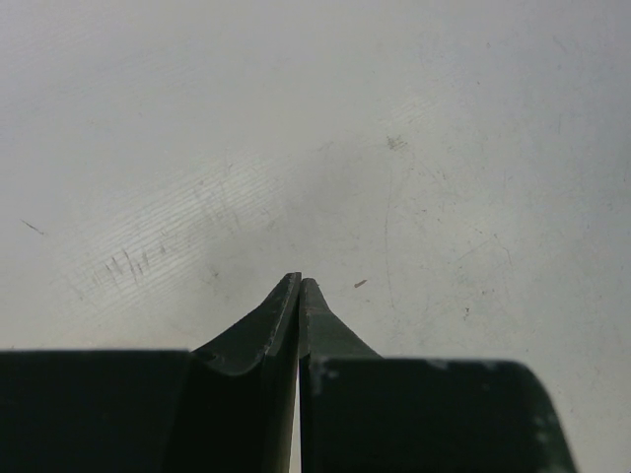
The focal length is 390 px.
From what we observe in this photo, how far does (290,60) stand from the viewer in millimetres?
323

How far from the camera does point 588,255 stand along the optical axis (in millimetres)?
405

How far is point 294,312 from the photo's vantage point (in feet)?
0.36

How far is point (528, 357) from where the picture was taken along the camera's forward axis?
38.9 centimetres

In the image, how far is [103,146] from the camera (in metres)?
0.29

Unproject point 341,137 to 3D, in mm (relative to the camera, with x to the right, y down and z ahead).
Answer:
(24, -90, 336)

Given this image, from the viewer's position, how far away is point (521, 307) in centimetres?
38.6

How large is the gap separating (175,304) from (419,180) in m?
0.24

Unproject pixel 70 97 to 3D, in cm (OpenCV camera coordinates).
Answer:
(-17.9, -10.6, 28.2)

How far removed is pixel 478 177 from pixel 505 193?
0.03 meters

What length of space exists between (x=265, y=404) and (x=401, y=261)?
304 mm

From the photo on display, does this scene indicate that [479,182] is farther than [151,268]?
Yes

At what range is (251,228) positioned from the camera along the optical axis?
31.8 centimetres

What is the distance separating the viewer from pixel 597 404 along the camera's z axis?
412 mm

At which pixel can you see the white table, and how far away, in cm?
(297, 118), 32.5 cm

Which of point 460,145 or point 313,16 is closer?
point 313,16

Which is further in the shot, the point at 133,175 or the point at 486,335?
the point at 486,335

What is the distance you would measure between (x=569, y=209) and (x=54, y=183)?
47.0 cm
